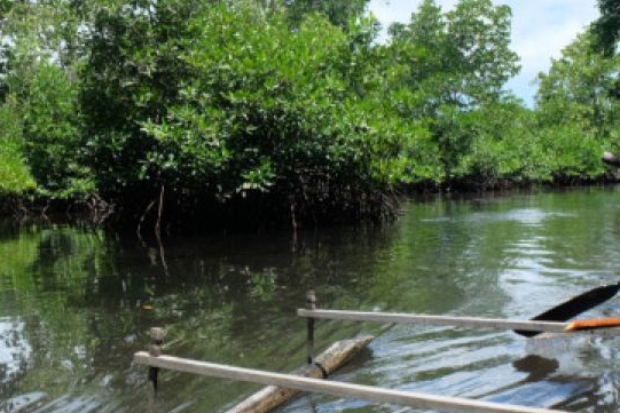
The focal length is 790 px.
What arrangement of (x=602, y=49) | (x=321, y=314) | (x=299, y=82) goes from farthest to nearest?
(x=602, y=49)
(x=299, y=82)
(x=321, y=314)

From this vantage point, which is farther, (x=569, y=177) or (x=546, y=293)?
(x=569, y=177)

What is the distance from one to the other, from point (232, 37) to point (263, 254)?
4.99 metres

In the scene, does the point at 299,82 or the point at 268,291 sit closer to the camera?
the point at 268,291

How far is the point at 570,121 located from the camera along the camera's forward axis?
54.6m

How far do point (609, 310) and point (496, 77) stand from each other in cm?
3665

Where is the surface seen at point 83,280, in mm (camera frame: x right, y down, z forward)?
(-3180, 1053, 11086)

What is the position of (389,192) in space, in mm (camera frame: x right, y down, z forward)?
(1890, -311, 18984)

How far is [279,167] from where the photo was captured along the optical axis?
16.2 metres

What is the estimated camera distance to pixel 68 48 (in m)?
17.9

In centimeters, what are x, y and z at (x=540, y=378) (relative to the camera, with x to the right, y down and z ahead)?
(157, 118, 534)

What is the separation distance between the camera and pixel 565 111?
5494cm

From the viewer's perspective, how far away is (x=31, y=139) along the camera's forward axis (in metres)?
26.9

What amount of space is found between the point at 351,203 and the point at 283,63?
13.2 feet

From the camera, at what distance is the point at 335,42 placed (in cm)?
1681

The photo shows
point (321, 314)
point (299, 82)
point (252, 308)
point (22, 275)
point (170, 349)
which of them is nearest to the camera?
point (321, 314)

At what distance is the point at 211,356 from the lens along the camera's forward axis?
6324 millimetres

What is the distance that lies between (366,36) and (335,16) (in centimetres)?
2189

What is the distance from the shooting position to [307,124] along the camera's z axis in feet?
51.6

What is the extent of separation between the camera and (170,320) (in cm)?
782

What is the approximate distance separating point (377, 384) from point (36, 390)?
2.39 metres

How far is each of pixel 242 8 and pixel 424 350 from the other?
1471 cm

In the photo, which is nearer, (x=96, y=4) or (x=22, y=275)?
(x=22, y=275)
